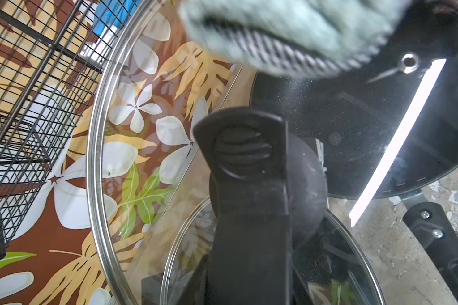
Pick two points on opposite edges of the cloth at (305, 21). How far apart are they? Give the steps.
Actual size ≈ 6.8 cm
Edges: (182, 21), (398, 21)
Size in the image = 398 − 182 = 216 px
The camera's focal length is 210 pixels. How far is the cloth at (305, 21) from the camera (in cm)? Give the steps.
Depth = focal length × actual size / size in the image = 210 × 6.8 / 216 = 6.6 cm
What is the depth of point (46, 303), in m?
0.423
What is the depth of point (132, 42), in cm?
16.9
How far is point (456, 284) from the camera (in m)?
0.185
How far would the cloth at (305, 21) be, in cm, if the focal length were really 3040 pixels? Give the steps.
Depth = focal length × actual size / size in the image = 3040 × 6.8 / 216 = 95.7 cm
